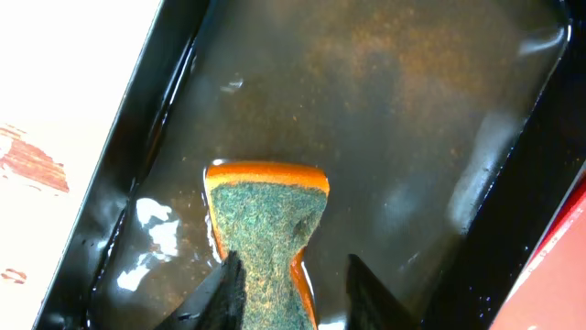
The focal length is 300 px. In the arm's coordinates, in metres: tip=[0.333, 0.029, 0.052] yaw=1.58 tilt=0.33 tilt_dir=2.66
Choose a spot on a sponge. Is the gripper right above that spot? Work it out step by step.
Sponge: at (267, 196)
Going straight down, the gripper lands at: (279, 234)
Offset right in the picture ~ -0.005 m
Offset up in the picture ~ 0.017 m
Picture right, in the arm's axes = (cos(yaw), sin(yaw)) = (cos(1.58), sin(1.58)) = (-0.009, 1.000)
Picture up, in the arm's axes = (-sin(yaw), cos(yaw)) = (-1.000, -0.009)
Move = offset right * picture right + offset up * picture up = -0.005 * (-0.009, 1.000) + 0.017 * (-1.000, -0.009) = (-0.017, -0.005) m
Goal = tip + move = (0.333, 0.029) + (-0.017, -0.005) = (0.316, 0.024) m
Distance to move = sqrt((-0.017)**2 + (-0.005)**2) = 0.018 m
Lined up (within 0.02 m)? 0.018 < 0.02, so yes
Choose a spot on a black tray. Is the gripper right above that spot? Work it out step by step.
Black tray: at (536, 179)
Going straight down, the gripper lands at: (279, 234)
Offset right in the picture ~ 0.129 m
Offset up in the picture ~ 0.019 m
Picture right, in the arm's axes = (cos(yaw), sin(yaw)) = (cos(1.58), sin(1.58)) = (-0.009, 1.000)
Picture up, in the arm's axes = (-sin(yaw), cos(yaw)) = (-1.000, -0.009)
Move = offset right * picture right + offset up * picture up = 0.129 * (-0.009, 1.000) + 0.019 * (-1.000, -0.009) = (-0.020, 0.129) m
Goal = tip + move = (0.333, 0.029) + (-0.020, 0.129) = (0.313, 0.158) m
Distance to move = sqrt((-0.020)**2 + 0.129**2) = 0.131 m
Lined up (within 0.02 m)? 0.131 >= 0.02, so no
